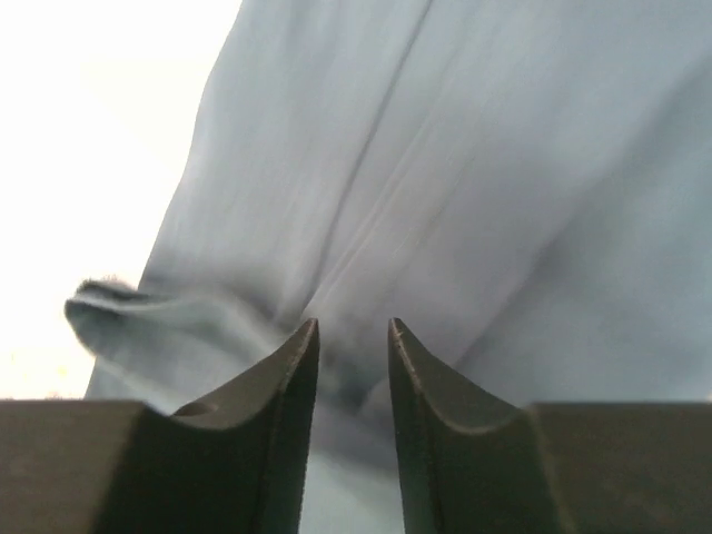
1. Tell me which of the surface at (86,292) and the surface at (495,174) is more distant from the lens.
It would be the surface at (86,292).
2. Tell me which of the surface at (600,342) and the surface at (223,59) is more distant from the lens.
It would be the surface at (223,59).
3. Tell me which of the surface at (175,51) and the surface at (614,56) is more distant from the lens.
It would be the surface at (175,51).
4. What is the distance between the surface at (223,59) and the surface at (600,342), measured point to point?
Straight line: 22.6cm.
5. distance camera the surface at (329,207)
20.3cm.
6. Quick check: how far is the surface at (614,56) from the surface at (329,207)?
~12.6cm
